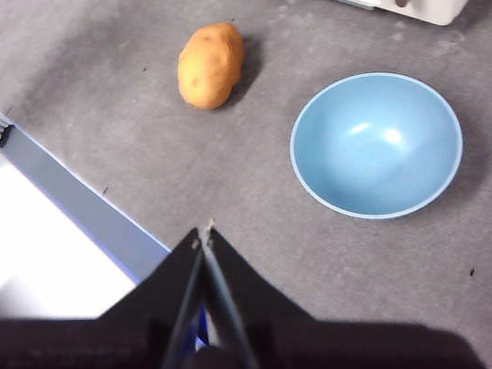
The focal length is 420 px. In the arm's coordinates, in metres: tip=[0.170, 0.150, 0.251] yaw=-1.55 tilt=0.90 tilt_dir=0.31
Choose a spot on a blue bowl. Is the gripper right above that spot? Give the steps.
Blue bowl: pixel (376, 142)
Where the gripper would land: (303, 323)
Offset right in the picture ≈ 0.082 m
Offset up in the picture ≈ 0.146 m
Picture right, in the arm's axes = (cos(yaw), sin(yaw)) = (cos(-1.55), sin(-1.55)) = (0.021, -1.000)
Picture up, in the arm's axes = (-sin(yaw), cos(yaw)) = (1.000, 0.021)
Move = offset right × picture right + offset up × picture up = 0.082 × (0.021, -1.000) + 0.146 × (1.000, 0.021) = (0.148, -0.079) m
Target = tip + move = (0.170, 0.150) + (0.148, -0.079) = (0.318, 0.071) m
Distance to move = √(0.148² + (-0.079)²) = 0.168 m
Lined up (within 0.02 m)? 0.168 ≥ 0.02, so no
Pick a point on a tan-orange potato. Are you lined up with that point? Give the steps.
Tan-orange potato: pixel (210, 64)
Where the gripper would land: (303, 323)
Offset right in the picture ≈ -0.059 m
Offset up in the picture ≈ 0.237 m
Picture right, in the arm's axes = (cos(yaw), sin(yaw)) = (cos(-1.55), sin(-1.55)) = (0.021, -1.000)
Picture up, in the arm's axes = (-sin(yaw), cos(yaw)) = (1.000, 0.021)
Move = offset right × picture right + offset up × picture up = -0.059 × (0.021, -1.000) + 0.237 × (1.000, 0.021) = (0.236, 0.064) m
Target = tip + move = (0.170, 0.150) + (0.236, 0.064) = (0.406, 0.214) m
Distance to move = √(0.236² + 0.064²) = 0.245 m
Lined up (within 0.02 m)? 0.245 ≥ 0.02, so no
